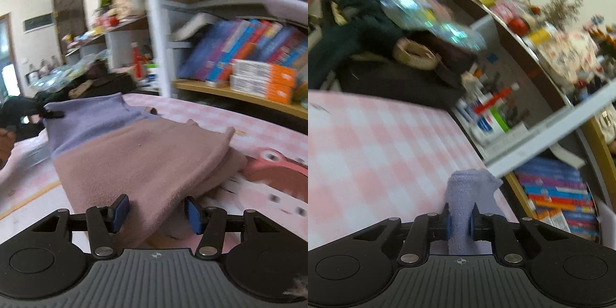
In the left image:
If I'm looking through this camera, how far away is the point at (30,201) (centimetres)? Around 19.6 cm.
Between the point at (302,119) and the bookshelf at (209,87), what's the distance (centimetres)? About 25.2 cm, straight-line.
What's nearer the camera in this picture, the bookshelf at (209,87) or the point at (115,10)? The bookshelf at (209,87) is closest.
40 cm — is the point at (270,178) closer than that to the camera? yes
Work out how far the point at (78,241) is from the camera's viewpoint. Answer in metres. 0.144 m.
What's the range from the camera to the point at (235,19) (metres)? I'd say 0.324 m.
